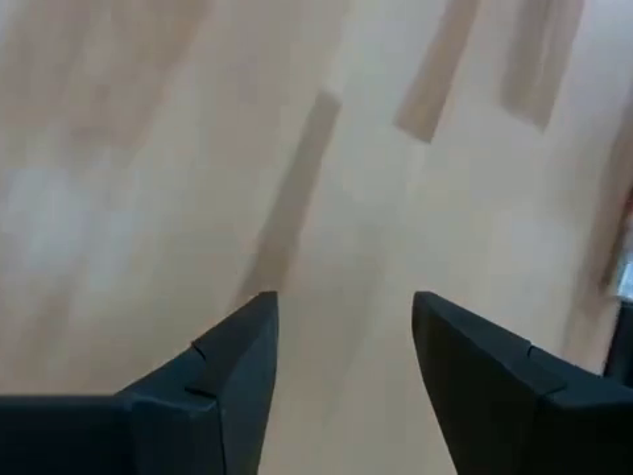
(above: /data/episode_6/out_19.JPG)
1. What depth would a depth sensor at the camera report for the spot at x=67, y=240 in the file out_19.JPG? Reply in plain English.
Roughly 0.121 m from the viewpoint.
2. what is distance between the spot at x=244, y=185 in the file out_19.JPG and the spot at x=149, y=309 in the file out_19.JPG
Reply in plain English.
I'd say 0.048 m.
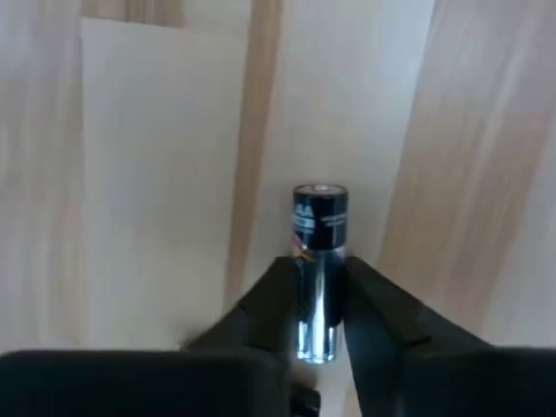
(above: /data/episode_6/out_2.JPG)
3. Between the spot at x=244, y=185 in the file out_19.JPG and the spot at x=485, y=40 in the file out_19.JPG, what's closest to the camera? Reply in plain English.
The spot at x=244, y=185 in the file out_19.JPG, I think.
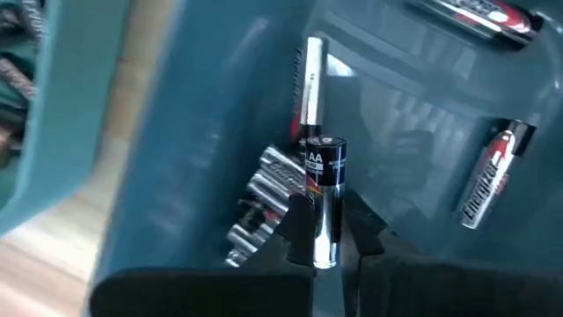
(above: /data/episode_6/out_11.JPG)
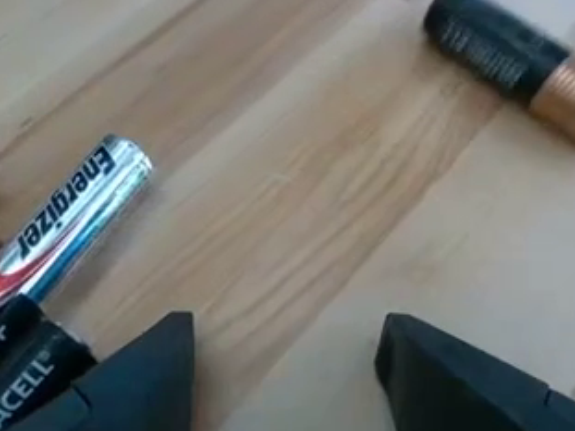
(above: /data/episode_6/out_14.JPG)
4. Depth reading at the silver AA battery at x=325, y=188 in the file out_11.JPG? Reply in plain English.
Looks like 0.094 m.
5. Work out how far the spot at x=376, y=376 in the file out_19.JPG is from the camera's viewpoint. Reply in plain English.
It's about 0.146 m away.
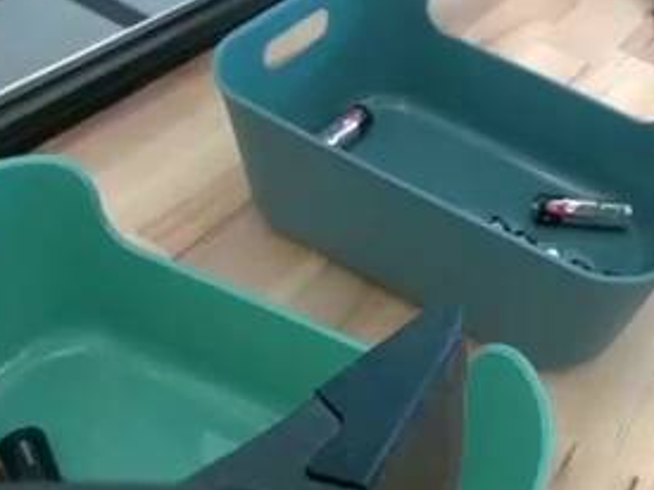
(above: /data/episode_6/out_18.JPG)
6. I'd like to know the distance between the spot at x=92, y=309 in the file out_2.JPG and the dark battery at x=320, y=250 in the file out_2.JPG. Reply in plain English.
I get 0.072 m.
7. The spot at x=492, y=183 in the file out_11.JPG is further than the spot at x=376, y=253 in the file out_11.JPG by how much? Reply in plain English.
I'd say 0.065 m.
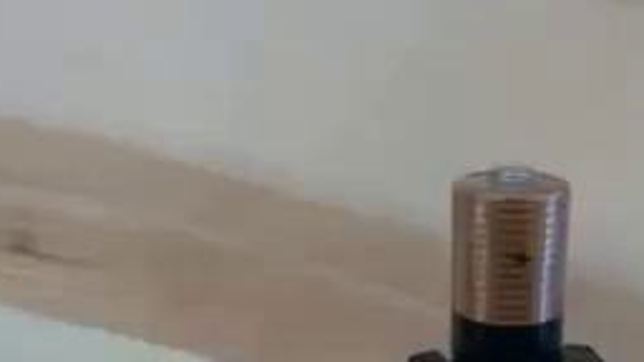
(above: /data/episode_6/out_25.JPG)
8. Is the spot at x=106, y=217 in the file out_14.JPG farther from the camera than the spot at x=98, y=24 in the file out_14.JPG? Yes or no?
No
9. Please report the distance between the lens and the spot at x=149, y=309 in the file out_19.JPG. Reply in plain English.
Estimated at 0.126 m.
